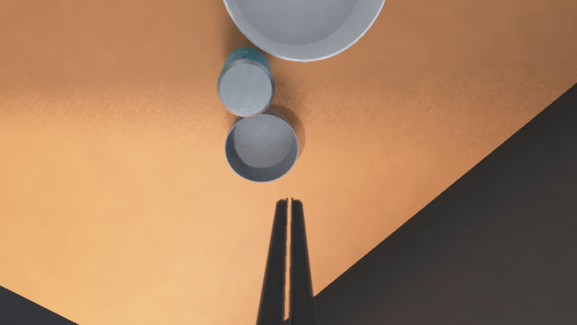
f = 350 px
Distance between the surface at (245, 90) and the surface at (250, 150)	17.0 centimeters
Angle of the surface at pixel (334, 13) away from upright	90 degrees
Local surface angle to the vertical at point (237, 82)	90 degrees
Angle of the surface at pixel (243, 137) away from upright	90 degrees
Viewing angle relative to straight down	25 degrees
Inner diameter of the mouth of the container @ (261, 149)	10.4 centimeters
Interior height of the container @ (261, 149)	4.3 centimeters
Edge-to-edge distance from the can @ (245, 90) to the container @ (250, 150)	1.9 centimeters
